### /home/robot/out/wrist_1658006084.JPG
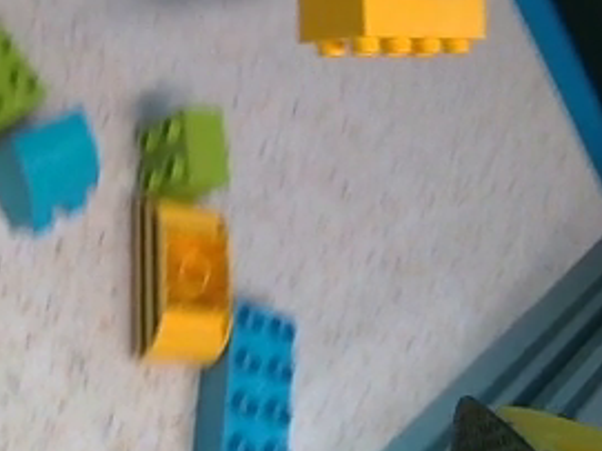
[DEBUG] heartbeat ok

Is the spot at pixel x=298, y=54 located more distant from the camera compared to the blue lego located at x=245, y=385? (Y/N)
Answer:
Y
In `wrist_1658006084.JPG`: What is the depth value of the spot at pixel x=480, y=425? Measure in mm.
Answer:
90 millimeters
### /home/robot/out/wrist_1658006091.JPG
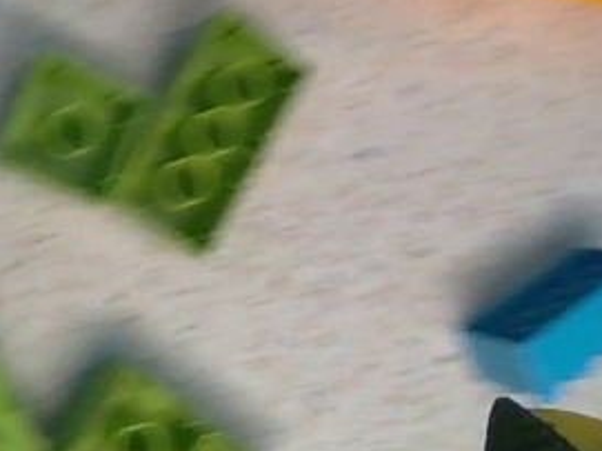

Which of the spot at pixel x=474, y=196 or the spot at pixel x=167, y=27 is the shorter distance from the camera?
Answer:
the spot at pixel x=167, y=27
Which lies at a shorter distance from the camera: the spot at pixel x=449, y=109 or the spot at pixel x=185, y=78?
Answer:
the spot at pixel x=185, y=78
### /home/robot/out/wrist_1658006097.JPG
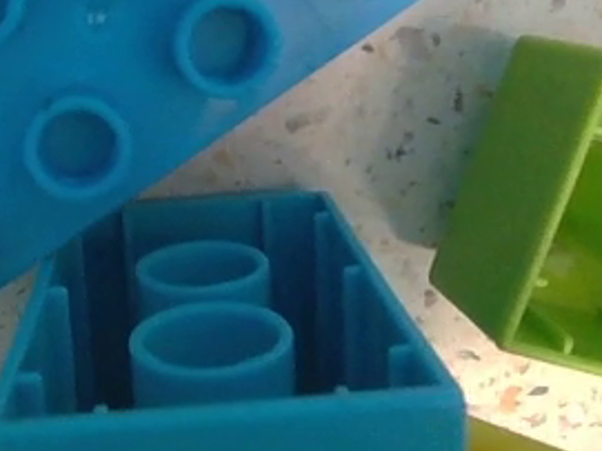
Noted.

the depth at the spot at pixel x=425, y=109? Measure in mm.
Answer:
106 millimeters
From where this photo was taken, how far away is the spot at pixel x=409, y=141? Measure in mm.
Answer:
107 millimeters
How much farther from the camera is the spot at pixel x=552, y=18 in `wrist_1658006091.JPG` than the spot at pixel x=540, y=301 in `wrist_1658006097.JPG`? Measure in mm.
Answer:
217 millimeters
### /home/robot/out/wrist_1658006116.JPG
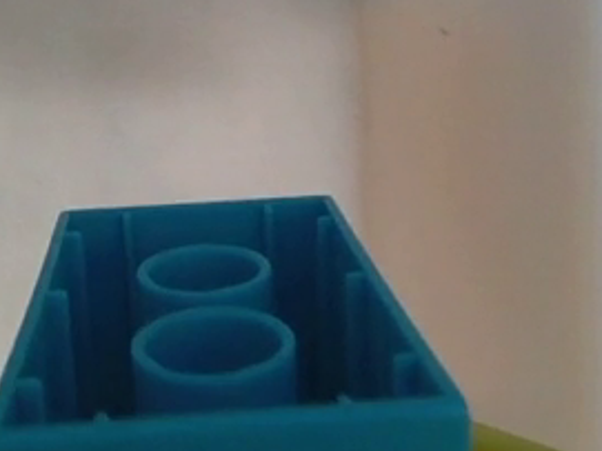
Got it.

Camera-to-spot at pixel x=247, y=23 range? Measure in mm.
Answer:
169 millimeters
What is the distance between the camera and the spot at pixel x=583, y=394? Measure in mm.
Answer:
113 millimeters
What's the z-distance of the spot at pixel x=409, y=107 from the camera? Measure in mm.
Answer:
154 millimeters
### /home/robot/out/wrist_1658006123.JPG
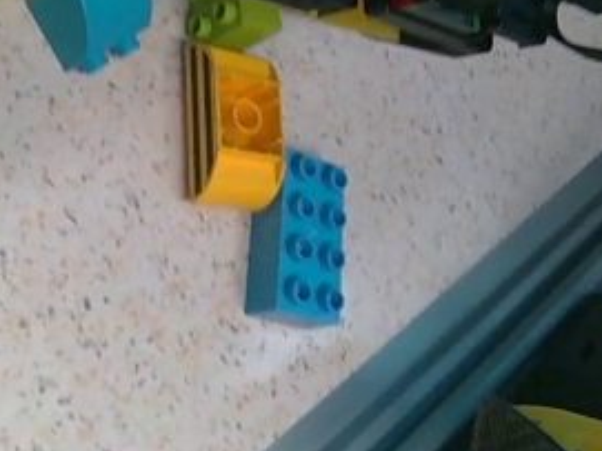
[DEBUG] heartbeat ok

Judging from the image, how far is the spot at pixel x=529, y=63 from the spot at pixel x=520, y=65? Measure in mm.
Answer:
9 millimeters
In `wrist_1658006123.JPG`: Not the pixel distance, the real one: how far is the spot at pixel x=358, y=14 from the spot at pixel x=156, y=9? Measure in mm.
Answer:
82 millimeters
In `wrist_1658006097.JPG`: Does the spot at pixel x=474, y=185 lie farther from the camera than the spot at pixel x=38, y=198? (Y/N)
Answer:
Y
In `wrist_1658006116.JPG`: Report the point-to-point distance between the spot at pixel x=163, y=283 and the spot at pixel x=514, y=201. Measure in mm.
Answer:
55 millimeters
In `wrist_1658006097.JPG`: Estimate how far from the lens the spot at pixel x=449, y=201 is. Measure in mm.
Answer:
111 millimeters
